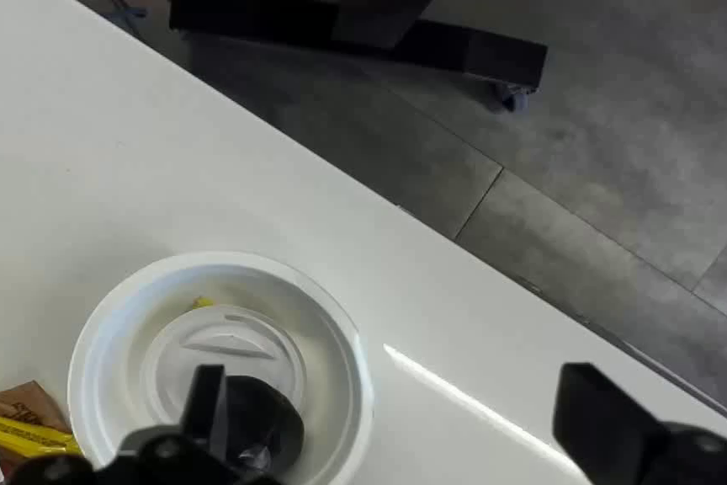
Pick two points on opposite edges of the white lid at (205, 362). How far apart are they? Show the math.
True span ≈ 8.6 cm
Edge pixels: (142, 368), (299, 354)
Span in the image = √((299 − 142)² + (368 − 354)²) = 158 px
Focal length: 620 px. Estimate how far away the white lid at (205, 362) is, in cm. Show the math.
Depth = focal length × true span ÷ span in the image = 620 × 8.6 ÷ 158 = 33.7 cm
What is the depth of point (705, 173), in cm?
112.4
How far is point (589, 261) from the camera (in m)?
1.157
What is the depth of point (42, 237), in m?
0.346
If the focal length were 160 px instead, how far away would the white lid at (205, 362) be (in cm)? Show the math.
Depth = focal length × true span ÷ span in the image = 160 × 8.6 ÷ 158 = 8.7 cm
